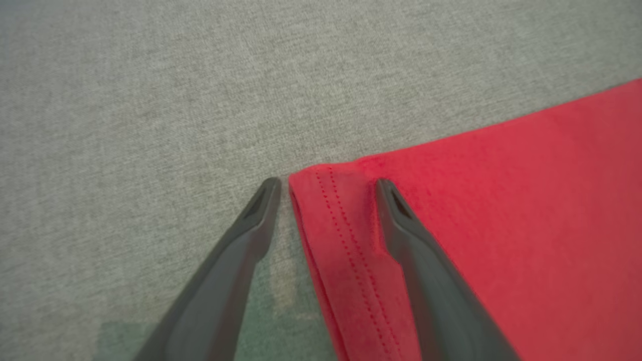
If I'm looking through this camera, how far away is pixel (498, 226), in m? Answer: ~0.100 m.
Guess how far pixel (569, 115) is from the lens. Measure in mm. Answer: ~115 mm.
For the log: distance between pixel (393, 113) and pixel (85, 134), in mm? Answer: ~137 mm.
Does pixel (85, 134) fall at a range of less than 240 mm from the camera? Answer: Yep.
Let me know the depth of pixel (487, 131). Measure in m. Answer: ~0.111 m.
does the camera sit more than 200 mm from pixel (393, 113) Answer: Nope.
